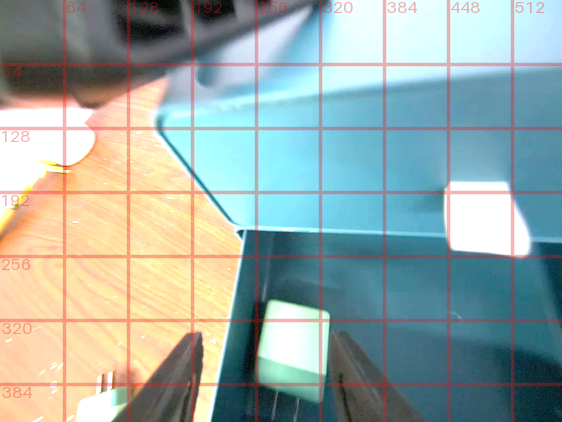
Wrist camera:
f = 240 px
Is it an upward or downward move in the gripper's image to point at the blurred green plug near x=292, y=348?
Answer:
down
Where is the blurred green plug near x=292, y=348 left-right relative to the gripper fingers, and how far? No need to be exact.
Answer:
right 22 millimeters
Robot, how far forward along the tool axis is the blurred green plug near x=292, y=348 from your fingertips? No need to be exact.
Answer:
approximately 28 millimeters
